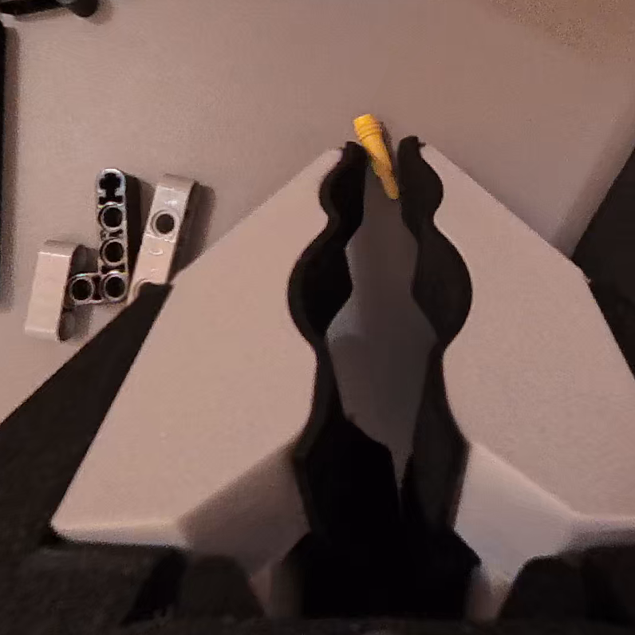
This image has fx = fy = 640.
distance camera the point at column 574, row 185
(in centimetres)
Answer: 14.3 cm
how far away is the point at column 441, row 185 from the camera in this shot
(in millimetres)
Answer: 115 mm
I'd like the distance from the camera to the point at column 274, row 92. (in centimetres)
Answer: 15.3 cm
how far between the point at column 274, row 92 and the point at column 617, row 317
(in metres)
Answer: 0.101 m
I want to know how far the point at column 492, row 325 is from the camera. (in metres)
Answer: 0.088 m
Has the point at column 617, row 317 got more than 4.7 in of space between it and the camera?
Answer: nope
